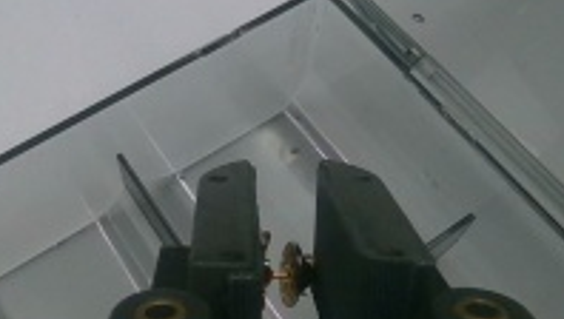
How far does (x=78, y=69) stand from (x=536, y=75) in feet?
0.468

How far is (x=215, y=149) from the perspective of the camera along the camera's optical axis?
177 millimetres

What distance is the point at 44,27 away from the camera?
0.199 meters

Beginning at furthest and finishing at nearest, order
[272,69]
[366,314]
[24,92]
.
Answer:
1. [24,92]
2. [272,69]
3. [366,314]

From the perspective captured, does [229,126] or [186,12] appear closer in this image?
[229,126]

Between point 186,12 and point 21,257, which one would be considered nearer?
point 21,257

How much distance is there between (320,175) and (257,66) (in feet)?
0.200

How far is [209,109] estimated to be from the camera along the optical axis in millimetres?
157

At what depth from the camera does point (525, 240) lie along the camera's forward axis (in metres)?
0.160

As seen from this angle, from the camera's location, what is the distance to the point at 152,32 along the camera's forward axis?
200mm

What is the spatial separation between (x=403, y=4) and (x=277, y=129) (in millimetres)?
66

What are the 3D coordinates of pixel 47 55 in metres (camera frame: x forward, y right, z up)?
(0.193, -0.076, 0.034)

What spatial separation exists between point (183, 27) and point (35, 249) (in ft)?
0.286

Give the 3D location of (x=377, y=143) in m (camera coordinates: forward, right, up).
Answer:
(0.176, 0.026, 0.004)

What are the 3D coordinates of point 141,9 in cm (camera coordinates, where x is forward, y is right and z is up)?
(20.5, -4.8, 5.0)

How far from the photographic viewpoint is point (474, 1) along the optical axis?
21.4 centimetres

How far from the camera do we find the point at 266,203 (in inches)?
6.76

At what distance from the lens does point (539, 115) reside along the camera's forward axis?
19.2cm

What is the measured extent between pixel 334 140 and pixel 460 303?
11.2 centimetres

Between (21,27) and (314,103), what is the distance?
10.0 cm

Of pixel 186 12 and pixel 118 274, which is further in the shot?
pixel 186 12

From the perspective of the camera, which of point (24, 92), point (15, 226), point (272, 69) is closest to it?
point (15, 226)

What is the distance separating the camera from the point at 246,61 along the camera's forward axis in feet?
0.495
